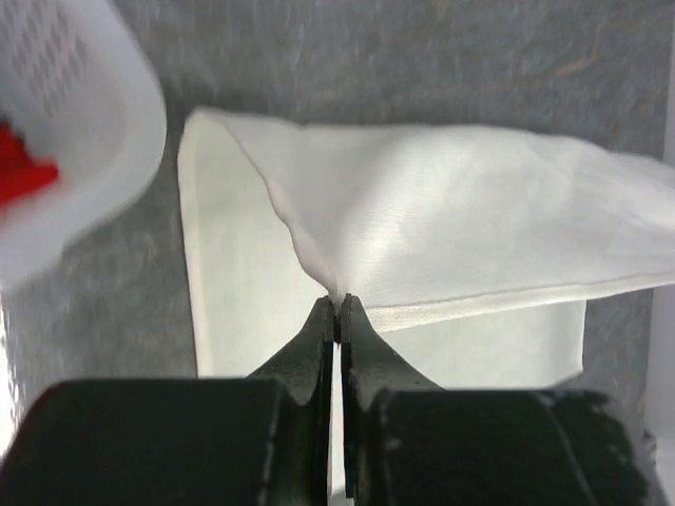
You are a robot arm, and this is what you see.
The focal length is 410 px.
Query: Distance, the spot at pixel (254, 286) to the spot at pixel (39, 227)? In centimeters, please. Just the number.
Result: 16.0
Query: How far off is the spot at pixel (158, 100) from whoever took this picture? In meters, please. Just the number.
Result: 0.153
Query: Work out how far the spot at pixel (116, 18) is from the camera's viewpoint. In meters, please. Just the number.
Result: 0.145
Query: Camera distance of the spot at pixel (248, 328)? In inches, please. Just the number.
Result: 11.5
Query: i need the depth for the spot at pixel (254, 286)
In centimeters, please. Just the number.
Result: 29.0
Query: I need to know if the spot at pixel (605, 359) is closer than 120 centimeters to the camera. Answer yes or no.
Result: yes
